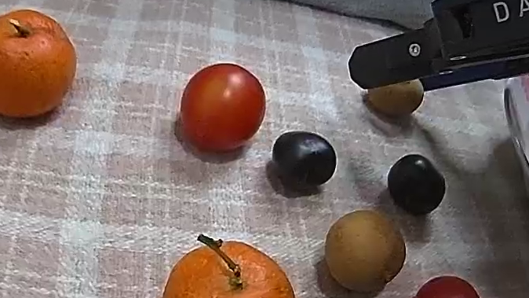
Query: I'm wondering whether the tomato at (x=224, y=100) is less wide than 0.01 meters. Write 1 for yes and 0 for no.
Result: 0
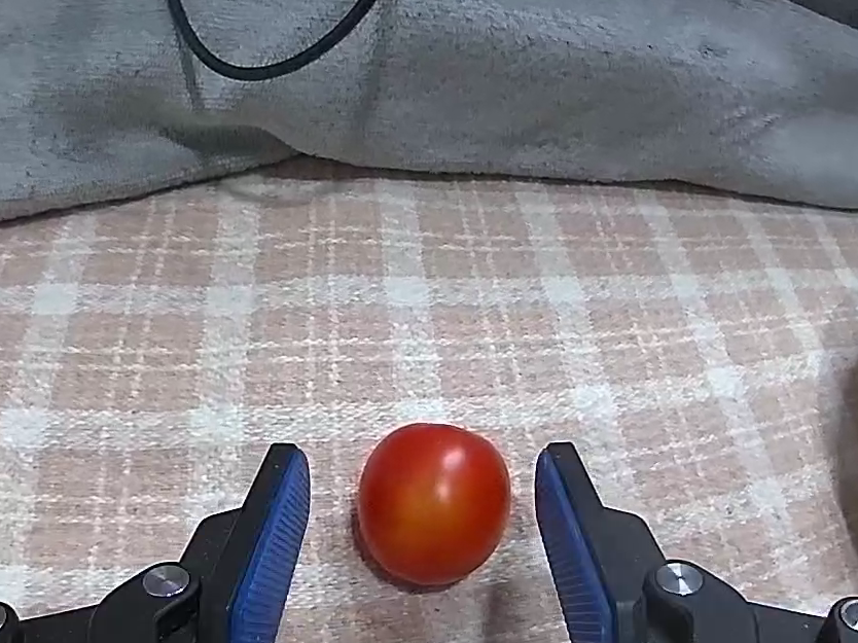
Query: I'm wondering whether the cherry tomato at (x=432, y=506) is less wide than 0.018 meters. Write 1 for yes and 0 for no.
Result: 0
